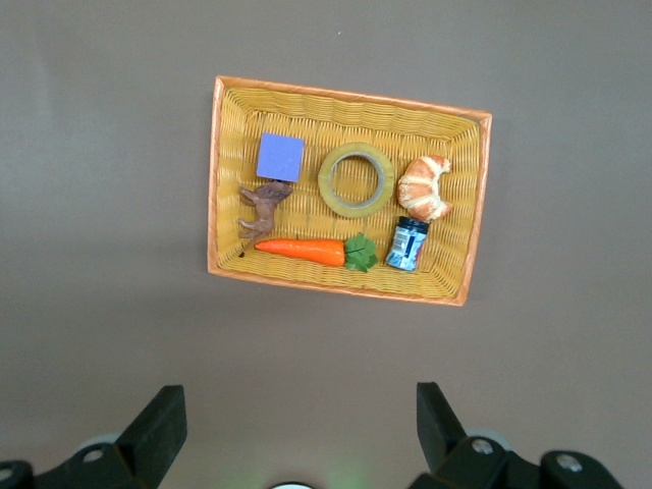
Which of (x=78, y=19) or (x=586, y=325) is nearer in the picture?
(x=78, y=19)

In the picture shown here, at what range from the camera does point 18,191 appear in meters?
0.62

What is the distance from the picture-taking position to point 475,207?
0.58 metres

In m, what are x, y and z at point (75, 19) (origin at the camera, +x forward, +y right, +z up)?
(0.585, -0.378, 0.339)

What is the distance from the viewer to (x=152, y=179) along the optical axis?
24.51 inches

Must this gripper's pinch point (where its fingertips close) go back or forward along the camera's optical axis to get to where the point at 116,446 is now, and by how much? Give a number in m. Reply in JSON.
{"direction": "back", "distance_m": 0.053}

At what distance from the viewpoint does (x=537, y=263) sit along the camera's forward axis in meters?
0.64

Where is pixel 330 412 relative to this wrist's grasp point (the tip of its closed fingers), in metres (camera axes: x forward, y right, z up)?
(0.521, 0.014, -0.230)

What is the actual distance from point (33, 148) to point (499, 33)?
74.2 cm

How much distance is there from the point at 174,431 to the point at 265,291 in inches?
20.27

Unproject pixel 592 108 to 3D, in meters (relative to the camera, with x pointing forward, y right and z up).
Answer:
(0.604, 0.409, 0.213)

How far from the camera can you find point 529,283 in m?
0.65

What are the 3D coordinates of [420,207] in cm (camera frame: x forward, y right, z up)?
(58.9, 13.7, 5.8)

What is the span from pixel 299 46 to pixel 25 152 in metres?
0.46

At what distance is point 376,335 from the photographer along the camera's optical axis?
663mm

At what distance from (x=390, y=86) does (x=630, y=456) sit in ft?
2.52

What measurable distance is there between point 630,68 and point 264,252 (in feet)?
2.06

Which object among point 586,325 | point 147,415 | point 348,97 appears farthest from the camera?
point 586,325

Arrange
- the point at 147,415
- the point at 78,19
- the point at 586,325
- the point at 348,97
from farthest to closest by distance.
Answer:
the point at 586,325 → the point at 78,19 → the point at 348,97 → the point at 147,415

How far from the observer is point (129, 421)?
68.7cm

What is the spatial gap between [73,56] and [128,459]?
68.1 centimetres

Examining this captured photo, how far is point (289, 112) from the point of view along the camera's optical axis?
0.59 m

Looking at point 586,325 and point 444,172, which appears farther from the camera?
point 586,325

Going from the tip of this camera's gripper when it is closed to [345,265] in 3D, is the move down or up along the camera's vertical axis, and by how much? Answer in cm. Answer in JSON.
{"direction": "up", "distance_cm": 2.9}

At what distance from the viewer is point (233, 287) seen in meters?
0.65

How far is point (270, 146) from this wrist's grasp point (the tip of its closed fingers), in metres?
0.45
